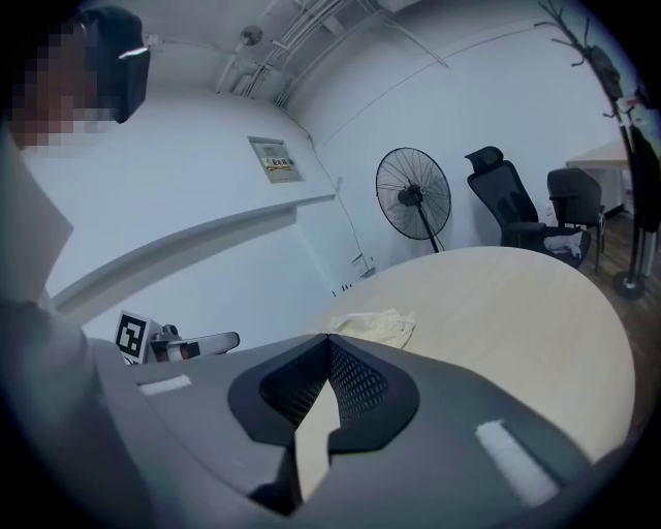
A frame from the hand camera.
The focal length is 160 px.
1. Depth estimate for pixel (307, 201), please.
Roughly 1.416 m.
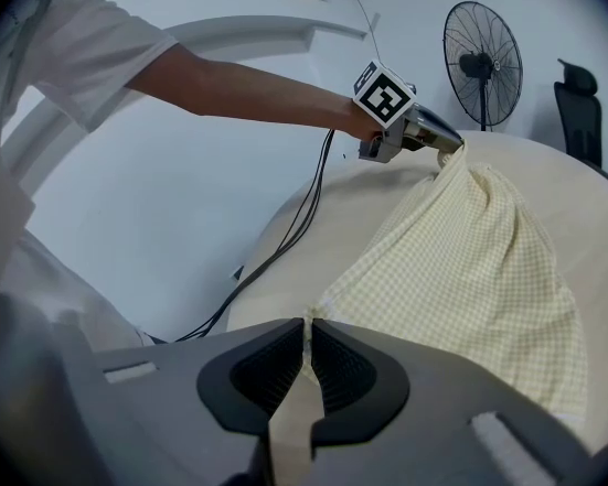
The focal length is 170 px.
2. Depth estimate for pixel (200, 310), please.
Roughly 0.714 m.
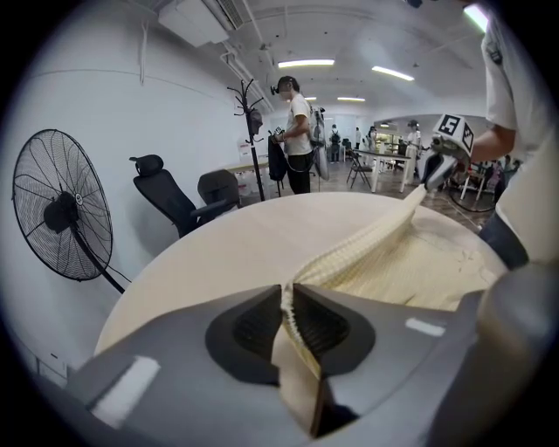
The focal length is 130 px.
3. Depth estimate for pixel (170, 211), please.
Roughly 0.704 m.
